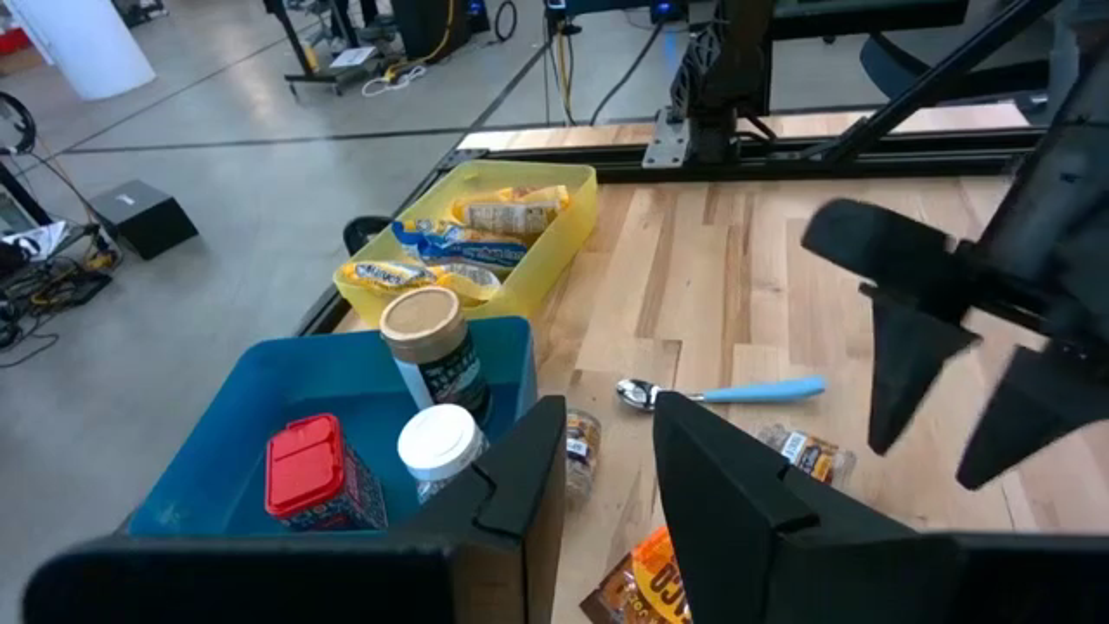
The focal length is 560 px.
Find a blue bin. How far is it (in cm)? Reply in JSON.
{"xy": [298, 378], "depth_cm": 50.0}
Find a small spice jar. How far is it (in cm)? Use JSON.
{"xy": [425, 331], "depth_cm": 38.1}
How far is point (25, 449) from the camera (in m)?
1.883
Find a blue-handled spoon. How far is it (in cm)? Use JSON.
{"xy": [636, 390], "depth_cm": 44.0}
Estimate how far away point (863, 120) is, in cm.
61.3
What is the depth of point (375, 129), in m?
3.612
